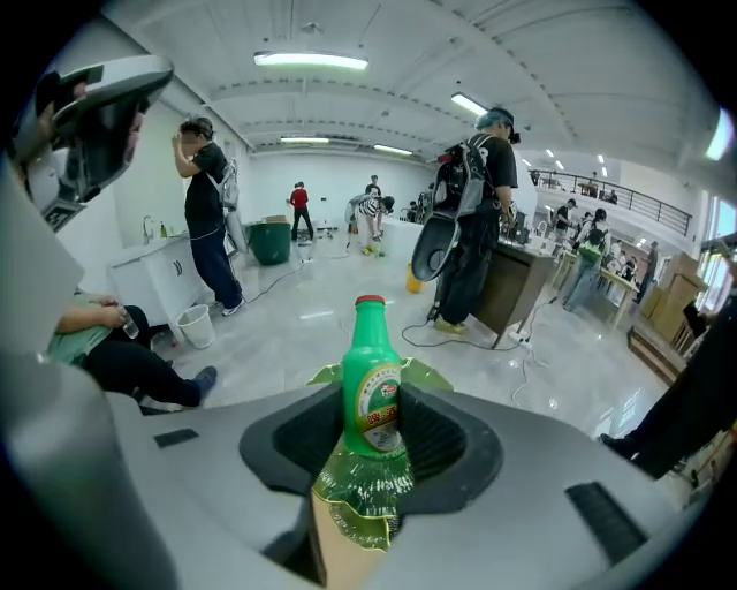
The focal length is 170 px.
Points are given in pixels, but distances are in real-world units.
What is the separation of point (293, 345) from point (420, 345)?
92.6cm

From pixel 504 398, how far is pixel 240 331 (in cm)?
197.2

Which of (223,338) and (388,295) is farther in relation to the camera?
(388,295)

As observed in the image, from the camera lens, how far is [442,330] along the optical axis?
1370mm

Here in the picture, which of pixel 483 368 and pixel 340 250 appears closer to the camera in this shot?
pixel 483 368

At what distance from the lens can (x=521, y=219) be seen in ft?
12.555

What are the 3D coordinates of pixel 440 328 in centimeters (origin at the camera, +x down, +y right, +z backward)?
(26.2, 57.5, -137.5)

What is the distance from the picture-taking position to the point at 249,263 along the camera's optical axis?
2.672 m

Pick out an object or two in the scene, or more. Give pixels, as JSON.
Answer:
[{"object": "small green bottle", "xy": [372, 388]}]

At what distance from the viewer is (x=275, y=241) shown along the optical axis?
2341mm

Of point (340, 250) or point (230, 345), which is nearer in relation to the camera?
point (230, 345)

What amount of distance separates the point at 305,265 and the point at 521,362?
9.273ft

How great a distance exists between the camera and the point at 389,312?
1576 millimetres

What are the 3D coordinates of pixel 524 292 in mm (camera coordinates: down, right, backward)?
(-35, 1020, -939)

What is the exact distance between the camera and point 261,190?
4304 millimetres

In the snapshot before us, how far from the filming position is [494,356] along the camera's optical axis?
1112 mm

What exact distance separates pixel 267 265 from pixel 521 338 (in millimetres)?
3387

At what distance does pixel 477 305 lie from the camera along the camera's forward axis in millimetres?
1260
